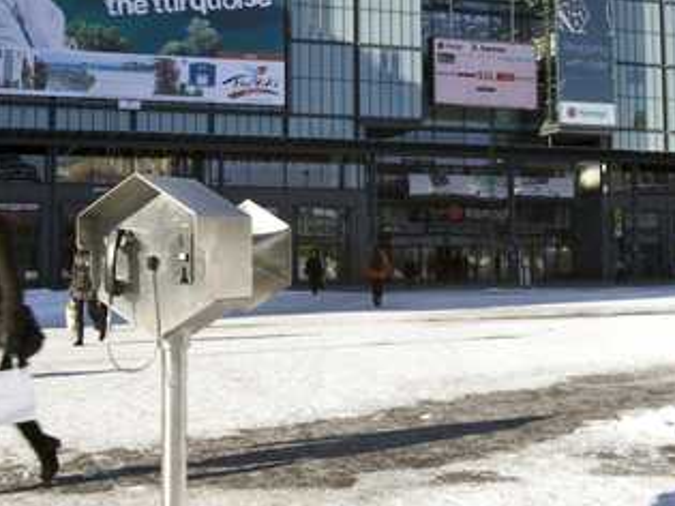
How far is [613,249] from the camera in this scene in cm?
5199

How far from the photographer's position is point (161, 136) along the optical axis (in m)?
42.1

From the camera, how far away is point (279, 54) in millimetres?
45873

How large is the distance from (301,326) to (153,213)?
14.5 m

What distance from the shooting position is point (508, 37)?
5300 centimetres

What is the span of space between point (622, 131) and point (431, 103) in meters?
11.5

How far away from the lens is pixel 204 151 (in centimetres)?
4383

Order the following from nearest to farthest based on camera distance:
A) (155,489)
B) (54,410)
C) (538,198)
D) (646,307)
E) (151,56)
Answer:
1. (155,489)
2. (54,410)
3. (646,307)
4. (151,56)
5. (538,198)

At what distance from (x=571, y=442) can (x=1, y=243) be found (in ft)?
13.2

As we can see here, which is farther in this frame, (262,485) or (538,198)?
(538,198)

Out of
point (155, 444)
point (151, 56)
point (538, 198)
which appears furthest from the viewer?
point (538, 198)

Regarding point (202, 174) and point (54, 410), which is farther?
point (202, 174)

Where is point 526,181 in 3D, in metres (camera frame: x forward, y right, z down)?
(51.55, 10.66, -4.14)

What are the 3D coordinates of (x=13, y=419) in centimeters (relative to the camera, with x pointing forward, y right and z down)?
(424, -149, 76)

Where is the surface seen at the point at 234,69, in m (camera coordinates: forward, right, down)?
(44.97, -5.17, -9.22)

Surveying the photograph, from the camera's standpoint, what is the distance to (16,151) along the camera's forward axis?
142 feet

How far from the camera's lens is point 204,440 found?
672 cm

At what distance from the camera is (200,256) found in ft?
9.70

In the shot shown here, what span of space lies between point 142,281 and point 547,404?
584 centimetres

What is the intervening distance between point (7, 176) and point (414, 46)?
2210cm

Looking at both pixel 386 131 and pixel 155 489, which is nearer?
pixel 155 489

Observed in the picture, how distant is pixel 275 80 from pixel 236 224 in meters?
43.7

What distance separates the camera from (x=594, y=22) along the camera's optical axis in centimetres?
5045
